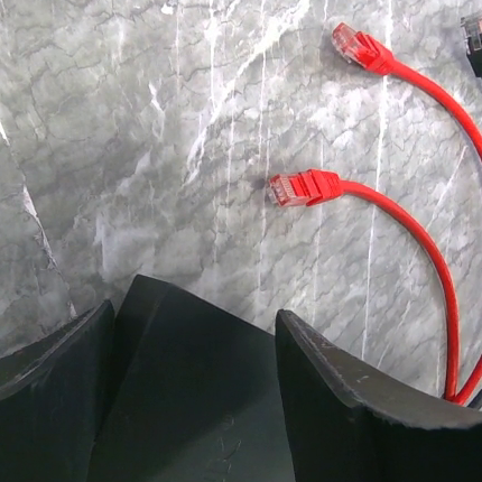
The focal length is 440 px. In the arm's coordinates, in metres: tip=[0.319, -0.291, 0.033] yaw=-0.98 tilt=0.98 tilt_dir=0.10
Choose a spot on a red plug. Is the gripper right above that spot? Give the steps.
Red plug: pixel (359, 47)
Where the gripper would land: (194, 318)
Offset right in the image ≈ 0.088 m
Offset up in the image ≈ 0.113 m
Image right, in the arm's axes = (cos(yaw), sin(yaw)) = (cos(-0.98), sin(-0.98)) = (0.557, -0.830)
Image up, in the arm's axes = (-sin(yaw), cos(yaw)) = (0.830, 0.557)
Move = offset right · image right + offset up · image up = 0.088 · (0.557, -0.830) + 0.113 · (0.830, 0.557) = (0.143, -0.010) m
New position = tip + move = (0.319, -0.291) + (0.143, -0.010) = (0.462, -0.301) m
Distance to move = √(0.143² + (-0.010)²) = 0.143 m
Lined up (within 0.02 m)? 0.143 ≥ 0.02, so no
